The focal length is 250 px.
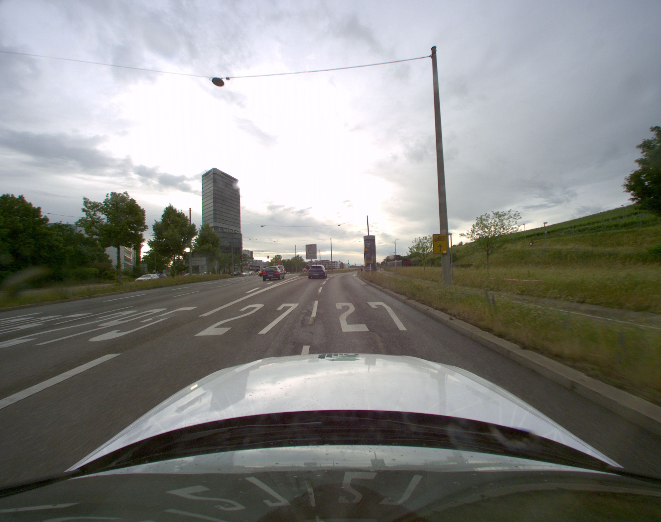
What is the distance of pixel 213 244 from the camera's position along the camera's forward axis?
150 ft

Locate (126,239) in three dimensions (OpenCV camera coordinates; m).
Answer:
(-17.69, -1.69, 20.92)

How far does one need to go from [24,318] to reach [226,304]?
7.27m

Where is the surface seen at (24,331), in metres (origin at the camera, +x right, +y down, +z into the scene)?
(-8.46, 1.95, 6.74)

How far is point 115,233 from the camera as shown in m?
20.2

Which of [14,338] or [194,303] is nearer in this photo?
[14,338]

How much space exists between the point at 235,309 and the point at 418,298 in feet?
21.2

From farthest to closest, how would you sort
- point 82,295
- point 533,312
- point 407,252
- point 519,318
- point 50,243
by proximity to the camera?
point 50,243 > point 407,252 > point 82,295 > point 519,318 > point 533,312

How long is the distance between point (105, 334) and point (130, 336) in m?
0.79

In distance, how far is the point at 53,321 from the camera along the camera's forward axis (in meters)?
8.24

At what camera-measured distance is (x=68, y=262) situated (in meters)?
41.0

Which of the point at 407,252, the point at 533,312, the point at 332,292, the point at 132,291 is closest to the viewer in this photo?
the point at 533,312

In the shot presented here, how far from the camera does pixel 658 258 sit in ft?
65.3

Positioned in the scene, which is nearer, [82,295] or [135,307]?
[135,307]

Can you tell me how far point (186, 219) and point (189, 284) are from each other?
901 cm

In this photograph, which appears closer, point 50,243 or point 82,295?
point 82,295

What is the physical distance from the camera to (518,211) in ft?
65.2

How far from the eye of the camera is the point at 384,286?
13669 millimetres

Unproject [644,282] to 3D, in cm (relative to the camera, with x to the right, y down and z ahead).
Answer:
(1125, 83, 899)

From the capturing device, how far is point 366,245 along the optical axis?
98.3ft

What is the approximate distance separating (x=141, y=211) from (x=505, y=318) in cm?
2903

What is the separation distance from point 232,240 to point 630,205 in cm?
7309

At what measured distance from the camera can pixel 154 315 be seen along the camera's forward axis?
8.08 metres
